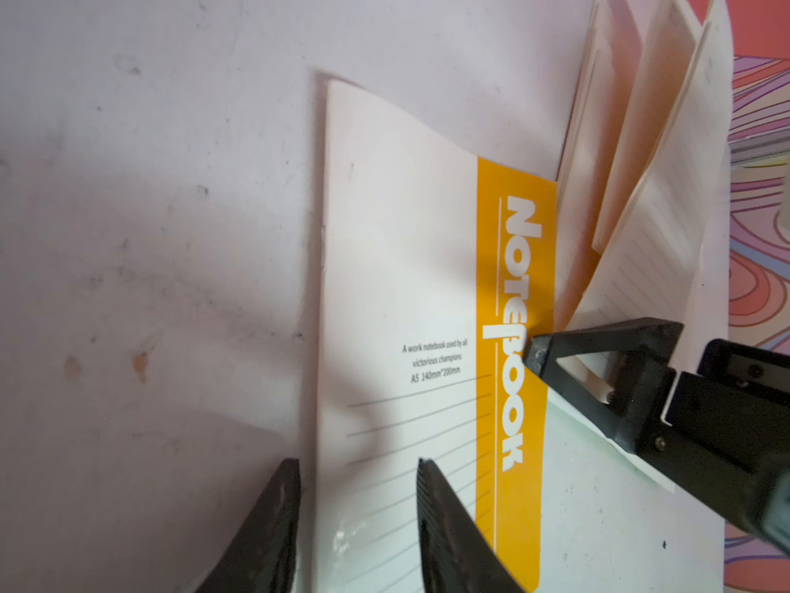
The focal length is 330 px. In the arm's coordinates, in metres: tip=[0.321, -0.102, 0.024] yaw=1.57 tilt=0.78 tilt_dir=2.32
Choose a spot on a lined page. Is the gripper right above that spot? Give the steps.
Lined page: pixel (674, 27)
Spot straight below the gripper: (331, 461)
Gap right in the image: about 0.233 m
Gap up in the image: about 0.212 m
Image right, in the arm's axes = (cos(yaw), sin(yaw)) = (cos(1.57), sin(1.57)) = (0.001, 1.000)
Image up, in the arm's axes = (-sin(yaw), cos(yaw)) = (-1.000, 0.001)
Move = gap right * image right + gap up * image up = 0.233 * (0.001, 1.000) + 0.212 * (-1.000, 0.001) = (-0.212, 0.233) m
New position = tip + move = (0.321, -0.102) + (-0.212, 0.233) = (0.109, 0.131) m
Distance to move = sqrt((-0.212)^2 + 0.233^2) = 0.315 m
Lined up (within 0.02 m)? 0.315 >= 0.02, so no
